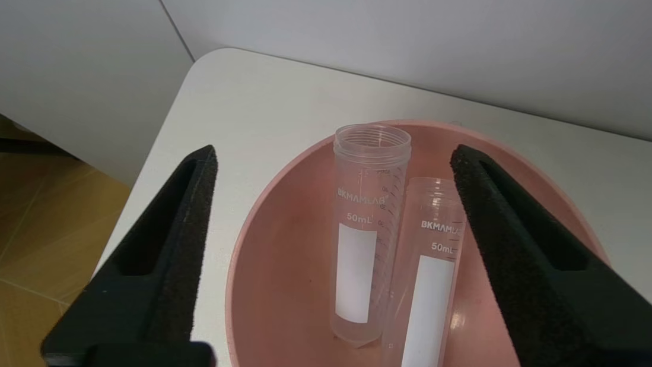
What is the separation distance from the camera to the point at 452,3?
0.19 metres

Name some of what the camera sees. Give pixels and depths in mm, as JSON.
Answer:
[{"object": "pink bowl", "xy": [269, 237], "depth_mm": 178}]

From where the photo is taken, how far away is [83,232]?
1.00 m

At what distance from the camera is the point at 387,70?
255 mm

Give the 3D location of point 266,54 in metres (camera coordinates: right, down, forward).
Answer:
(-0.044, -0.094, 0.274)

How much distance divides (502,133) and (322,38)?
132 mm

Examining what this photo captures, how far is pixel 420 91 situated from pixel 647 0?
0.12 metres

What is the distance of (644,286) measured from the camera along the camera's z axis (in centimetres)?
22.5

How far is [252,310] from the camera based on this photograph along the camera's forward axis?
16.4 centimetres

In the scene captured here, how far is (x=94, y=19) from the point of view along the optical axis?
27.2cm

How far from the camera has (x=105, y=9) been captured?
0.846ft

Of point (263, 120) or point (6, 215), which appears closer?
point (263, 120)

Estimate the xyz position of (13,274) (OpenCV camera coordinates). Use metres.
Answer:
(-0.829, 0.242, 0.972)

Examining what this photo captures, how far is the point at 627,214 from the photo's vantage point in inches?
9.33

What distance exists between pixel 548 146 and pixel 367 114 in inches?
4.61

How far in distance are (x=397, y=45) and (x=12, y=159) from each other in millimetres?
1289

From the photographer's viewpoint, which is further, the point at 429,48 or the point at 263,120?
the point at 263,120

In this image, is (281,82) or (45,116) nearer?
(281,82)
